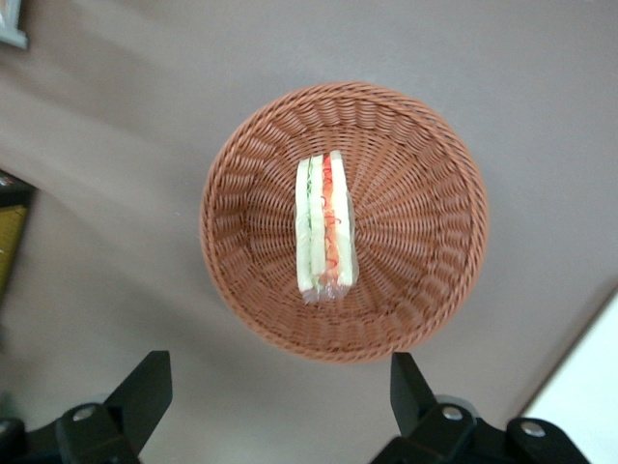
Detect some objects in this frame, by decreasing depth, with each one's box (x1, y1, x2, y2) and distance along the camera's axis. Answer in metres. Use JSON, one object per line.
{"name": "black and yellow box", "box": [0, 170, 35, 301], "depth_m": 0.426}
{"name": "brown wicker basket", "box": [201, 82, 488, 362], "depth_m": 0.406}
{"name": "wrapped sandwich", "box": [295, 151, 358, 303], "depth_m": 0.321}

